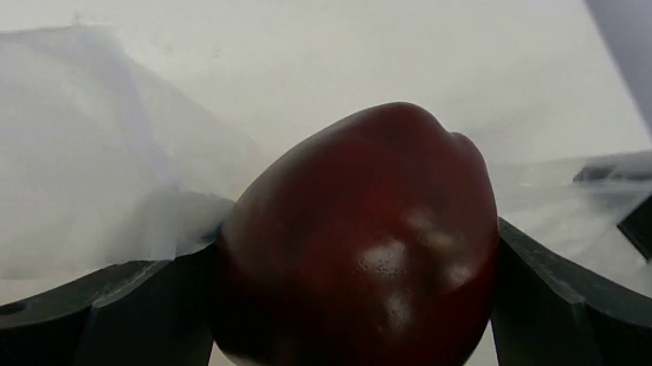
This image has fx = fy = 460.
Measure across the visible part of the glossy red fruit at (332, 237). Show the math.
Actual span ≈ 6.6 cm
Opposite edges: (244, 195), (489, 312)
Span in the image = sqrt((489 - 244)^2 + (312 - 195)^2) = 272 px
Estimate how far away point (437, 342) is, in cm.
9.8
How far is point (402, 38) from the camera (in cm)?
50.1
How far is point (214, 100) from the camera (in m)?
0.38
